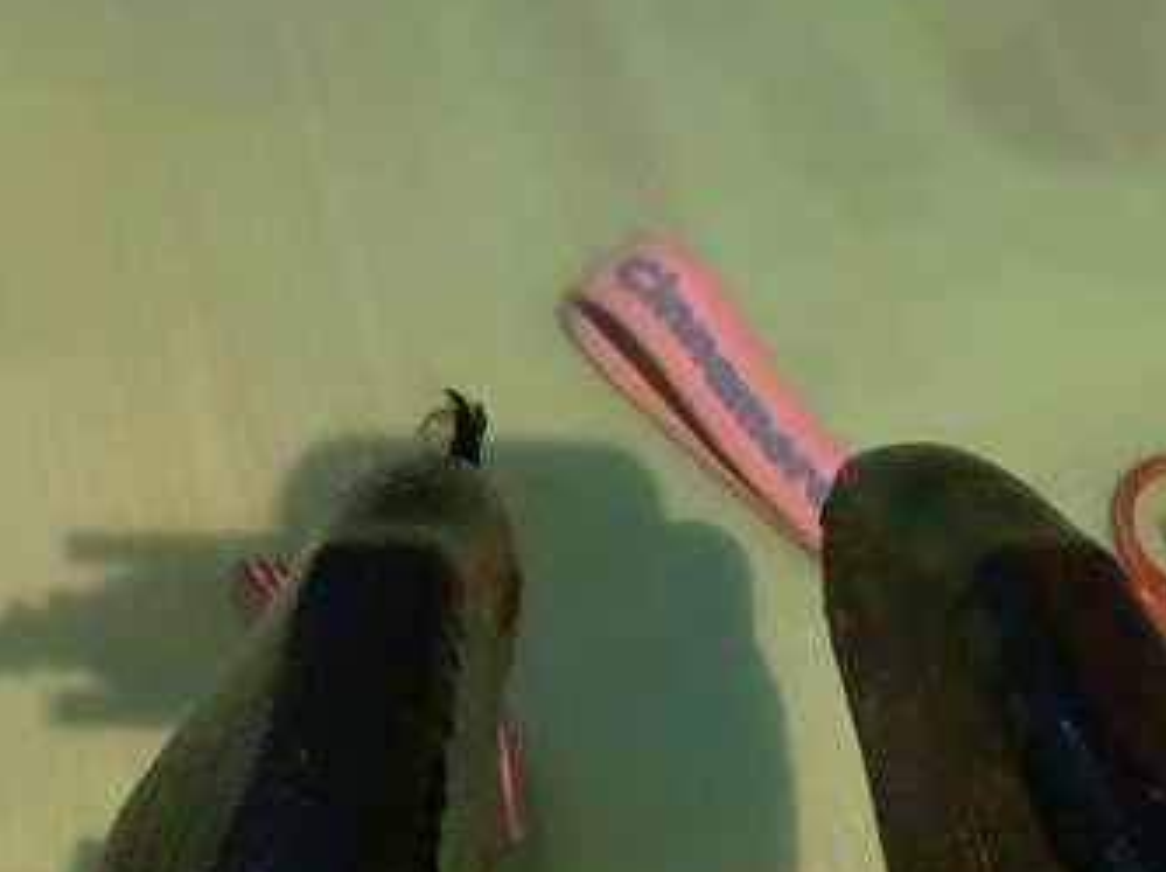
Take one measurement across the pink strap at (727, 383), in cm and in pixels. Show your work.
Physical size ~ 1.7 cm
Opposite edges: (674, 437), (761, 350)
Apparent size = sqrt((761 - 674)**2 + (437 - 350)**2) = 123 px
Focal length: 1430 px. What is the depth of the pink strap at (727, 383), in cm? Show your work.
Depth = focal length * physical size / apparent size = 1430 * 1.7 / 123 = 19.8 cm
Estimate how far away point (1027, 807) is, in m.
0.068
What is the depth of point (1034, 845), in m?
0.067
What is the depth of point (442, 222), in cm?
21.7
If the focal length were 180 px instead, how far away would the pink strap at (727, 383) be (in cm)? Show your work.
Depth = focal length * physical size / apparent size = 180 * 1.7 / 123 = 2.5 cm
